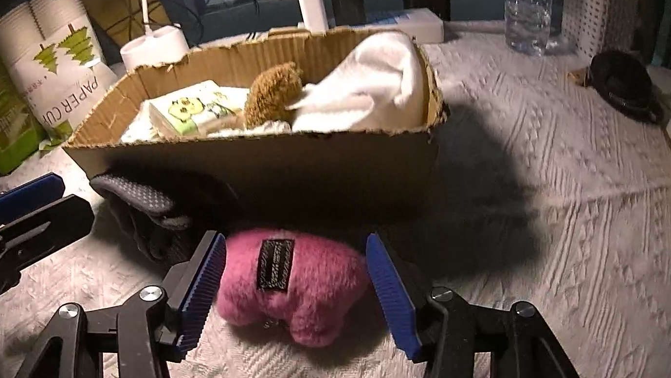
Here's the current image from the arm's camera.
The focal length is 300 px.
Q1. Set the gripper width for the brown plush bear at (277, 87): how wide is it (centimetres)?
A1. 3.7 cm

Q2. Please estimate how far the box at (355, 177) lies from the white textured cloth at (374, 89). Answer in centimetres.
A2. 4.9 cm

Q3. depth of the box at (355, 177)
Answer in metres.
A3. 0.144 m

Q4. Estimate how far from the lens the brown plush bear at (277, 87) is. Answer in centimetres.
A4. 17.9 cm

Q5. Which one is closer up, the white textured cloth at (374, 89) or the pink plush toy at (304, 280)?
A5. the pink plush toy

